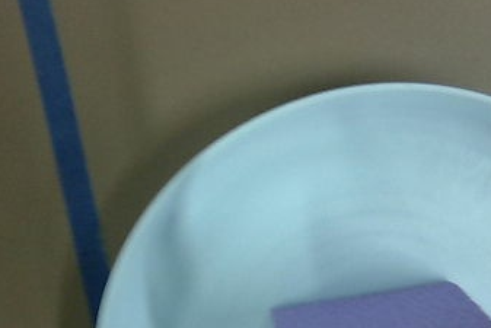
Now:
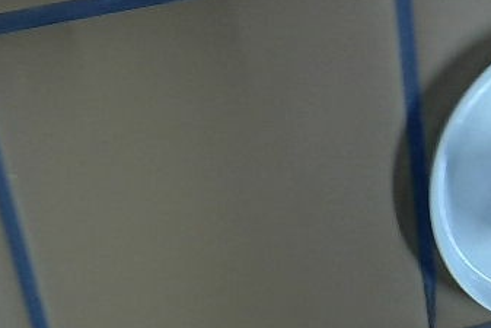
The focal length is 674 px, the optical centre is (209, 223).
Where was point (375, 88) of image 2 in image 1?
[15, 197]
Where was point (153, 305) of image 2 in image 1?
out of view
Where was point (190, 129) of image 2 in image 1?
out of view
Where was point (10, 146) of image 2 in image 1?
out of view
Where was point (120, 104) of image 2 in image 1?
out of view
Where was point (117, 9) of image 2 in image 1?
out of view
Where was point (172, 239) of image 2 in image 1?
out of view
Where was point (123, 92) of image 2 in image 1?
out of view
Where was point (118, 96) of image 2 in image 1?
out of view
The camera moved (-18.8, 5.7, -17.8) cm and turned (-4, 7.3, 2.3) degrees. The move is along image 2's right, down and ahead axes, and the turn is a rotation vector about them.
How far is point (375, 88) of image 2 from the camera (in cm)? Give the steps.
Match in image 1: (15, 197)
Lens distortion: small
With the camera's turn undone = (15, 197) rotated by (4, -7.3, -2.3) degrees = (-85, 157)
Disparity in x = -85 - 375 = -460 px
Pixels from centre = -85 - 209 = -294 px
Depth = (focal length * move right - pixels from centre * move ahead) / disparity = (674 * (-18.8) - (-294) * (-17.8)) / (-460) = (-12671.2 - 5233.2) / (-460) = -17904.4 / (-460) = 38.9 cm
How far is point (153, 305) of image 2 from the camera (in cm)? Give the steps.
Match in image 1: out of view, so can't triangulate
Estimated depth: about 41.0 cm
